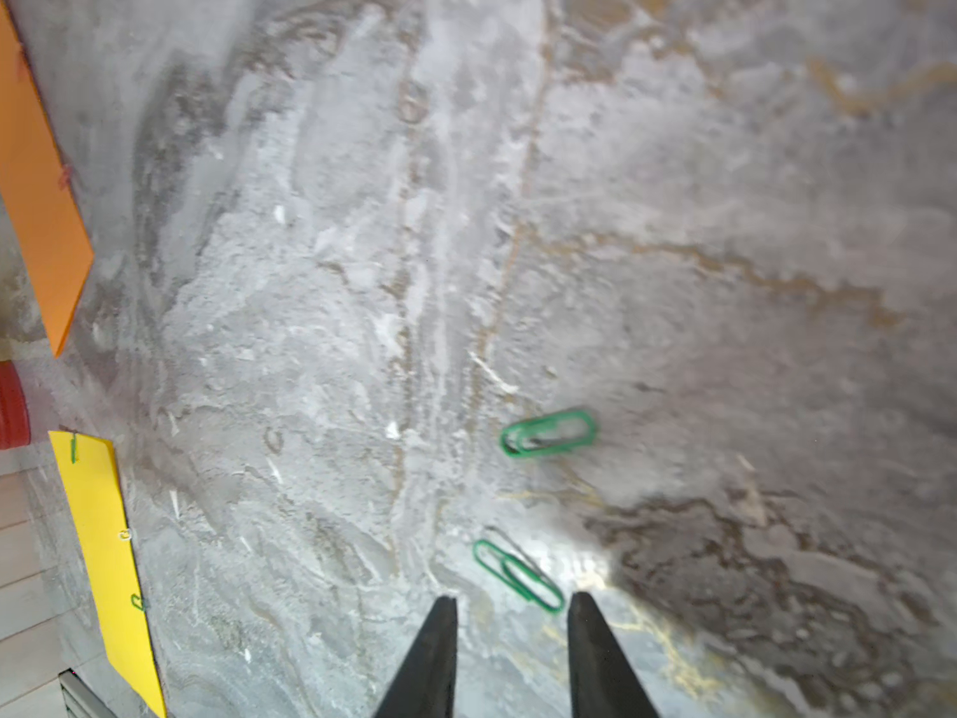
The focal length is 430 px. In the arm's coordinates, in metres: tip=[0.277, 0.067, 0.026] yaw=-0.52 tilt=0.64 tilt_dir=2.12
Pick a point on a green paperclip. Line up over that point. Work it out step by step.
Green paperclip: at (530, 431)
Spot straight below the gripper: (562, 571)
Error right in the picture ≈ -0.010 m
Error up in the picture ≈ 0.033 m
Picture right, in the arm's axes = (cos(yaw), sin(yaw)) = (cos(-0.52), sin(-0.52)) = (0.868, -0.497)
Picture up, in the arm's axes = (-sin(yaw), cos(yaw)) = (0.497, 0.868)
Move = error right × picture right + error up × picture up = -0.010 × (0.868, -0.497) + 0.033 × (0.497, 0.868) = (0.008, 0.034) m
New position = tip + move = (0.277, 0.067) + (0.008, 0.034) = (0.285, 0.101) m
Distance to move = √(0.008² + 0.034²) = 0.035 m
Lined up before the move (within 0.02 m)? 0.035 ≥ 0.02, so no
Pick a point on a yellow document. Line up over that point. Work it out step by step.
Yellow document: at (84, 454)
Spot straight below the gripper: (562, 571)
Error right in the picture ≈ -0.429 m
Error up in the picture ≈ -0.053 m, after correcting for the viewing angle (in raw pixels, the point is above the landing spot)
Picture right, in the arm's axes = (cos(yaw), sin(yaw)) = (cos(-0.52), sin(-0.52)) = (0.868, -0.497)
Picture up, in the arm's axes = (-sin(yaw), cos(yaw)) = (0.497, 0.868)
Move = error right × picture right + error up × picture up = -0.429 × (0.868, -0.497) + (-0.053) × (0.497, 0.868) = (-0.399, 0.167) m
New position = tip + move = (0.277, 0.067) + (-0.399, 0.167) = (-0.122, 0.234) m
Distance to move = √((-0.399)² + 0.167²) = 0.433 m
Lined up before the move (within 0.02 m)? 0.433 ≥ 0.02, so no
